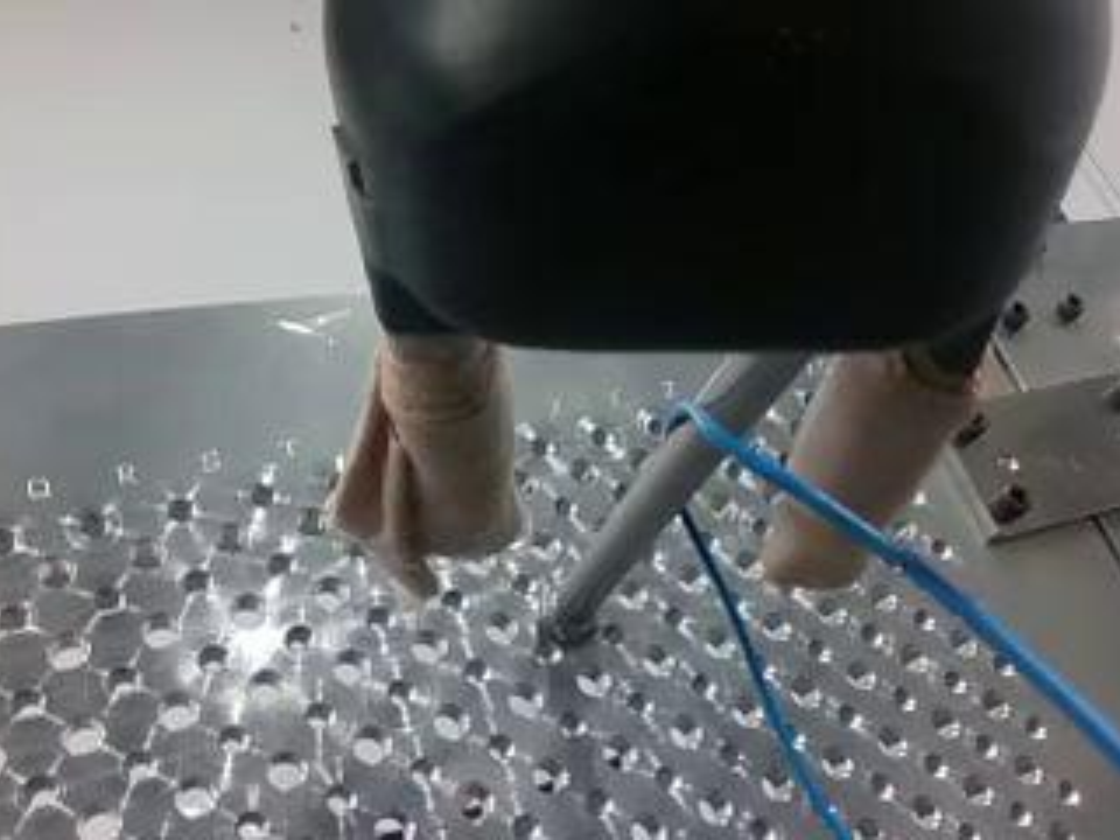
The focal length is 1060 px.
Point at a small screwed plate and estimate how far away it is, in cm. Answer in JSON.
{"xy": [1069, 456], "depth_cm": 37.7}
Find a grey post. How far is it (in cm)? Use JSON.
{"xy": [666, 488], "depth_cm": 22.2}
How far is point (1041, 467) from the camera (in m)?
0.370
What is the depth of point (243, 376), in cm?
29.4
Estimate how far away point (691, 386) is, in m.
0.343
